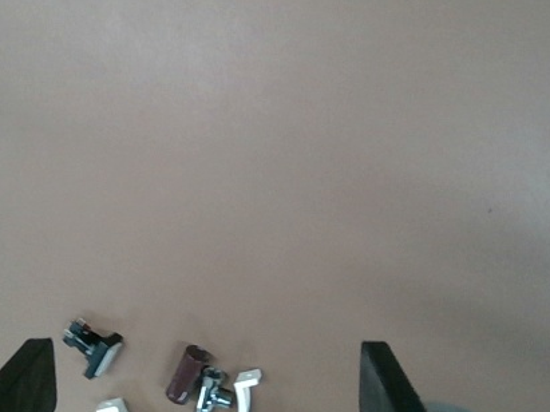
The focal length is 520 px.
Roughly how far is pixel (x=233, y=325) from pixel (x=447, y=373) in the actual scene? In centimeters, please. around 23.8 cm
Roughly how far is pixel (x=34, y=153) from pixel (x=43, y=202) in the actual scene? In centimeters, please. around 5.9 cm
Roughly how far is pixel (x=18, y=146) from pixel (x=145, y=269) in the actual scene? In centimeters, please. around 20.7 cm
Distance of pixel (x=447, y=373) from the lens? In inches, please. around 23.0 in
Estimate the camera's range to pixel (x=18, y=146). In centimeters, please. around 58.3 cm
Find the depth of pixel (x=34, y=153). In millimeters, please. around 582 mm
